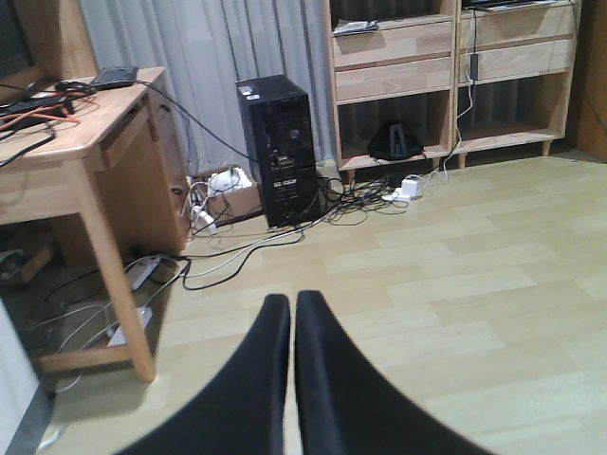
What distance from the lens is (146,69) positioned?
2.053 metres

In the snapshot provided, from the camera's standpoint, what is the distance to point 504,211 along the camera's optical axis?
2033 millimetres

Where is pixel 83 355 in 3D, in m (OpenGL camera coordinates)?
(-0.590, -0.420, -1.346)

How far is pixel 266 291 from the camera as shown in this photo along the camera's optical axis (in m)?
1.722

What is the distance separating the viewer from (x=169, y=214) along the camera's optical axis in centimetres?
198.8

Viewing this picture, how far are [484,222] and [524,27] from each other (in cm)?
95.9

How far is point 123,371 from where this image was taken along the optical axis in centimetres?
143.8

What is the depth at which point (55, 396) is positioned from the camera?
1.376 metres

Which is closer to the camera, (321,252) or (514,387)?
(514,387)

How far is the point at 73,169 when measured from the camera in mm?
1100

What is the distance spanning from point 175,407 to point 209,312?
0.403 m

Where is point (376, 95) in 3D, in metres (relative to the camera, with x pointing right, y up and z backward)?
(0.405, 0.543, -2.256)

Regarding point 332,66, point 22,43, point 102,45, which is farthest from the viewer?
point 102,45

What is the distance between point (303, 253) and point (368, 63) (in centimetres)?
95.5

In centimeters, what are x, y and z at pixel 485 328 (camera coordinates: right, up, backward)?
(57.9, -36.1, -141.5)

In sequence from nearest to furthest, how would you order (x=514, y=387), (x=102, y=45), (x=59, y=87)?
(x=514, y=387) < (x=59, y=87) < (x=102, y=45)

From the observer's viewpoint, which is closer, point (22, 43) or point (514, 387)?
point (514, 387)

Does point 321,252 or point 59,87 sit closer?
point 59,87

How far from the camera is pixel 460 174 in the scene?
2.422 metres

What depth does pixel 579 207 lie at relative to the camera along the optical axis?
78.71 inches

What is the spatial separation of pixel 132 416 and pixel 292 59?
1.895m

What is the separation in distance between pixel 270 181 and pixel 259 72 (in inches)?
30.88

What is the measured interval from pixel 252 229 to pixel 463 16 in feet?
4.476
